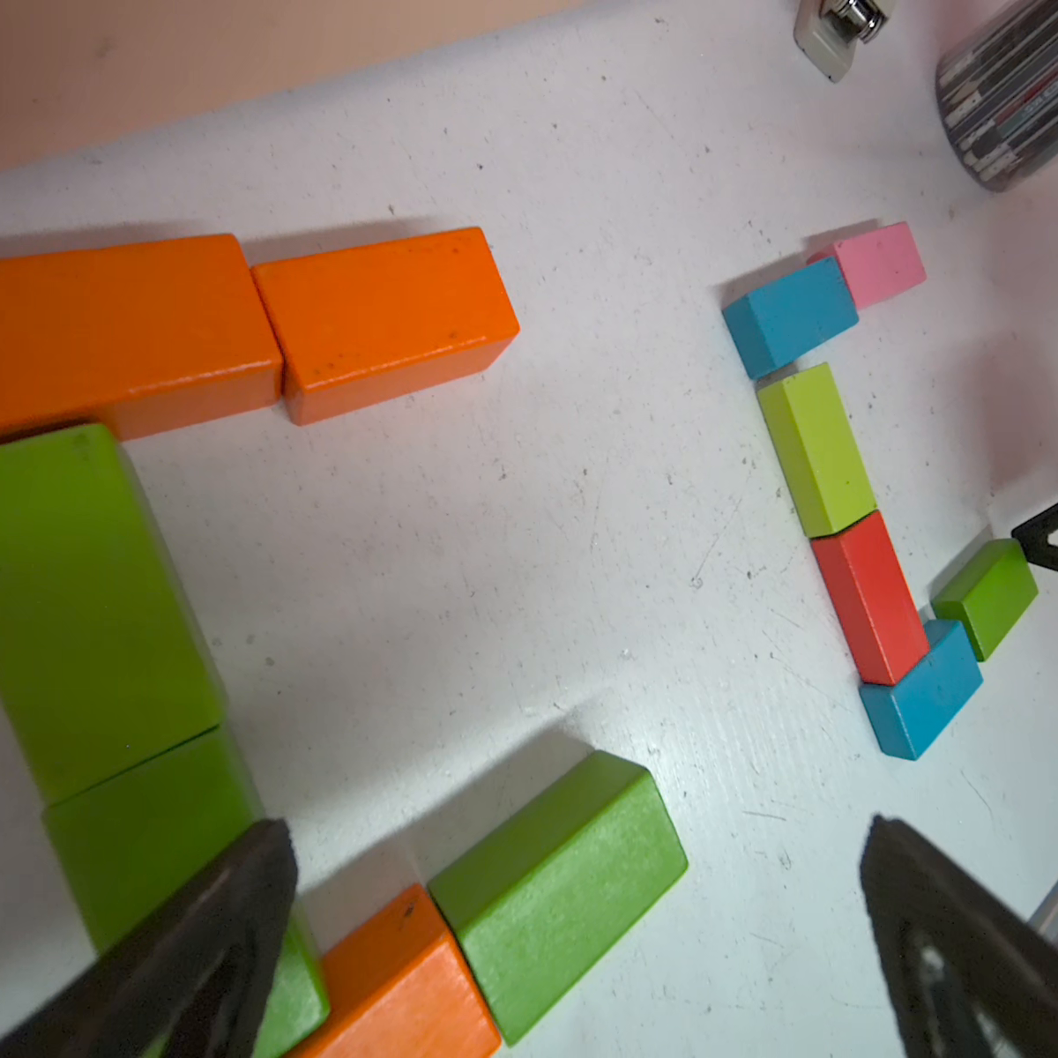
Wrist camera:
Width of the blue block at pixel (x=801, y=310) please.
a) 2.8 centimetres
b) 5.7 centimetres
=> a
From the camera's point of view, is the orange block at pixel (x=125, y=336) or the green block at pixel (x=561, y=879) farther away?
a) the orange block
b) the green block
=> b
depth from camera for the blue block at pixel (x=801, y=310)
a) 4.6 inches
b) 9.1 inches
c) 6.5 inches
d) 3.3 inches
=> b
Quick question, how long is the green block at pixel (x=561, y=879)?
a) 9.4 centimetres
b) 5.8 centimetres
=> b
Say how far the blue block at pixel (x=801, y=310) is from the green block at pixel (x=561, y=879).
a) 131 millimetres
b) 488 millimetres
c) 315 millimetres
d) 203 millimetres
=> d
